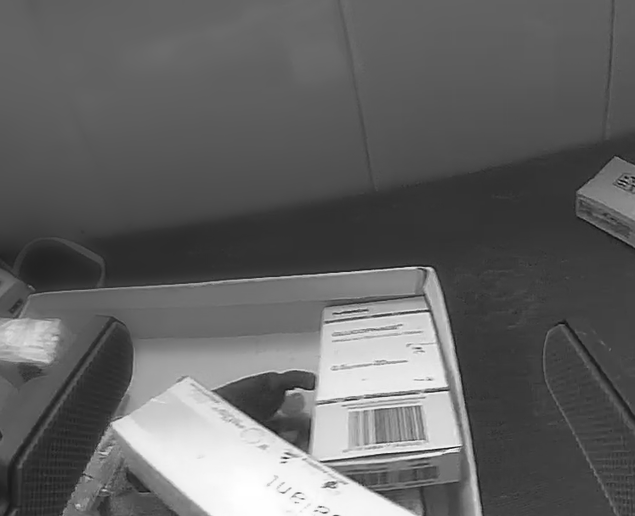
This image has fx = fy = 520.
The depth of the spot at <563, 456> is 21.1 centimetres.
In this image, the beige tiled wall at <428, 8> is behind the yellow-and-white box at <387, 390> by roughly 8.1 centimetres.
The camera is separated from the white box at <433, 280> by 25.5 centimetres.
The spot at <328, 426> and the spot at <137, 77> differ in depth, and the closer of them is the spot at <328, 426>.
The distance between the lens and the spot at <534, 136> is 35.6 centimetres.
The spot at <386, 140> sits 35.2 centimetres from the camera.
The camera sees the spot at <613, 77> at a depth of 32.6 centimetres.
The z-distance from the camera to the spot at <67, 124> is 32.7 centimetres.
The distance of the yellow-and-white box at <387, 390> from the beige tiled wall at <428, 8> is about 22.6 centimetres.
